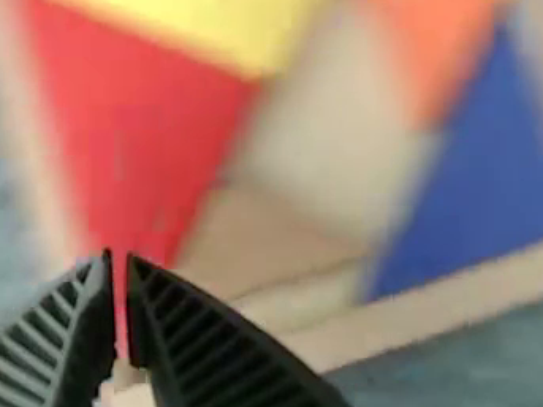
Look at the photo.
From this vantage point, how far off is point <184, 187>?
6 inches.
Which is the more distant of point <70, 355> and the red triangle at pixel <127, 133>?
The red triangle at pixel <127, 133>.
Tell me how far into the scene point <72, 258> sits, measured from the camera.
6 inches.
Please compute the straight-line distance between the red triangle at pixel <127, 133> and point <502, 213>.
3 inches.
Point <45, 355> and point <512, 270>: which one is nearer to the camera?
Point <45, 355>.
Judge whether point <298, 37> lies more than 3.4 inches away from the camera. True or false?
True.
